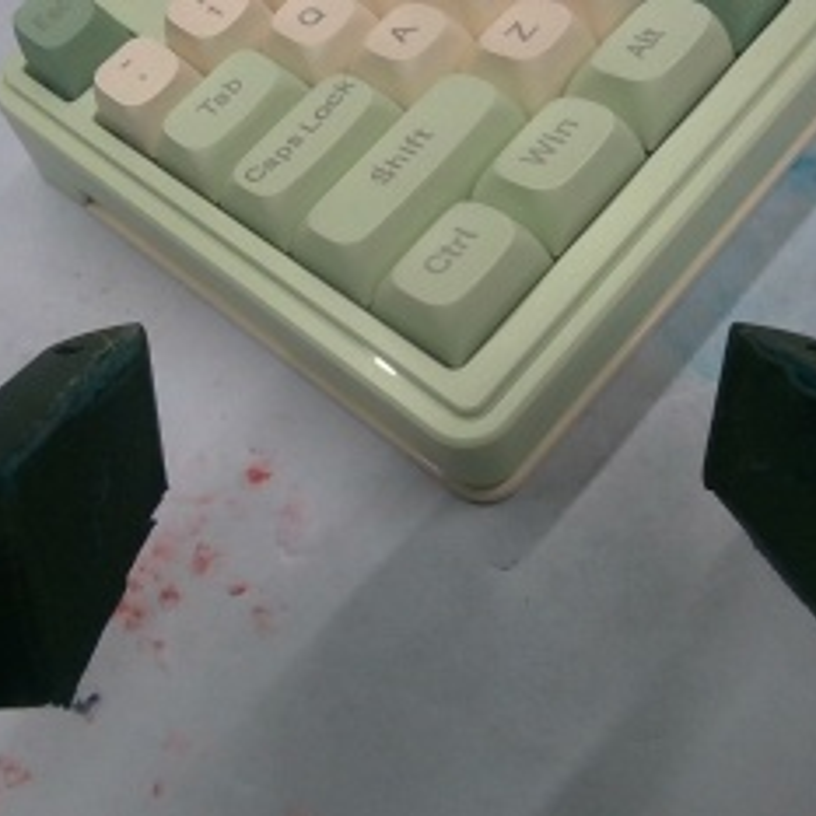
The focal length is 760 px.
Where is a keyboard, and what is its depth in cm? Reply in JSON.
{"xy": [439, 183], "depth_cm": 11.8}
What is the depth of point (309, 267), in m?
0.124
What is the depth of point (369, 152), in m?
0.123
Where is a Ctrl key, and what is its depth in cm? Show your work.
Location: (460, 281)
Edge pixels: (411, 339), (510, 221)
Size in pixels = sqrt((510 - 411)^2 + (339 - 221)^2) = 154 px
Real size: about 2.2 cm
Depth = focal length * real size / size in pixels = 760 * 2.2 / 154 = 10.9 cm
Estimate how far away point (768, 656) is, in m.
0.104
